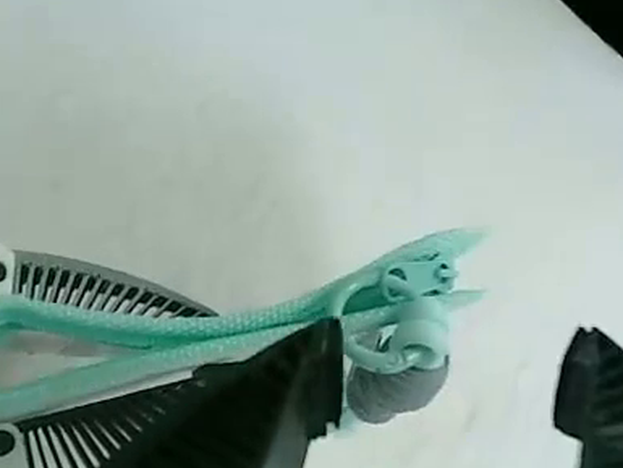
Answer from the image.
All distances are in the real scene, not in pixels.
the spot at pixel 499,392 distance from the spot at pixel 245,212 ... 162mm
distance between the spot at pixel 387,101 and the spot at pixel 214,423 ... 345mm
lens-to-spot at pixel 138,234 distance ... 372mm
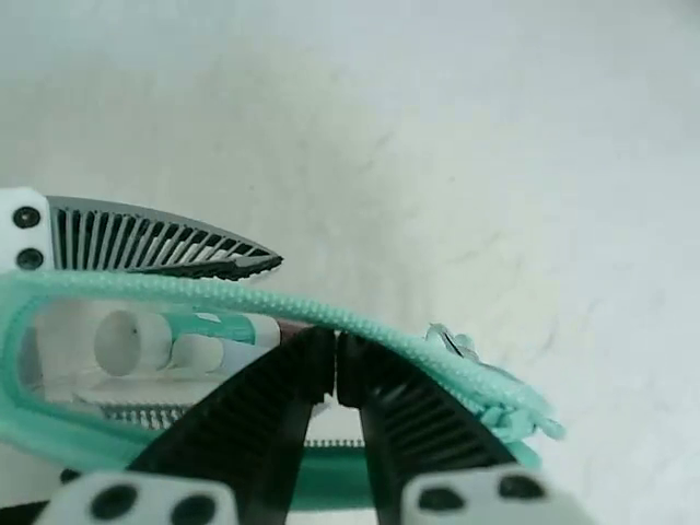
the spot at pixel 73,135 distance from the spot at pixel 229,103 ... 86mm
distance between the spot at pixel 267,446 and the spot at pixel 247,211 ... 204mm
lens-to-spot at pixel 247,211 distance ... 279mm
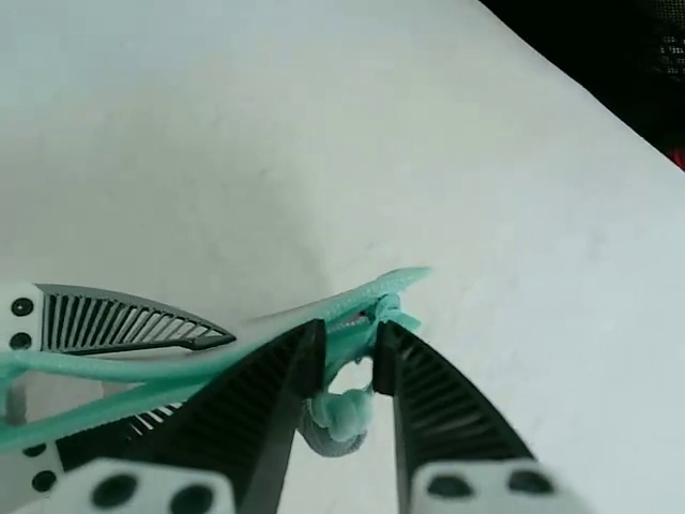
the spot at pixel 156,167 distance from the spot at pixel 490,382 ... 281mm
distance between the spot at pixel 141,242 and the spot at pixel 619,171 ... 382mm
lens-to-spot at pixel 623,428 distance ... 352mm
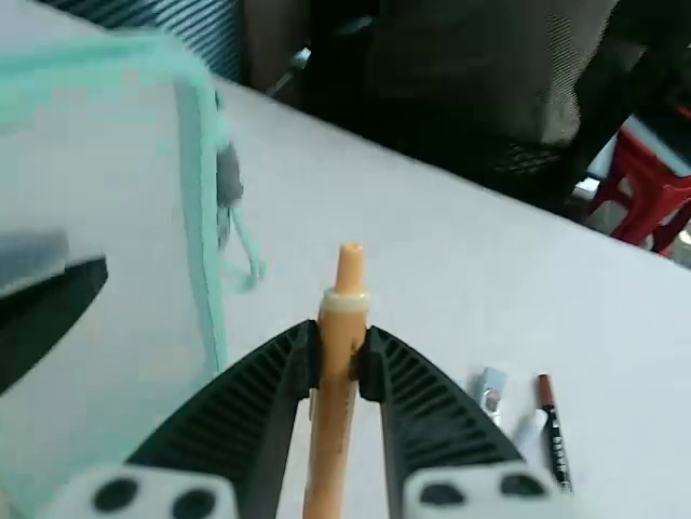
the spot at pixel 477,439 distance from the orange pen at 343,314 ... 53mm
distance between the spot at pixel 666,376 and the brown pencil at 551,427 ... 128mm
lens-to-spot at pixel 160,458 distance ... 83mm
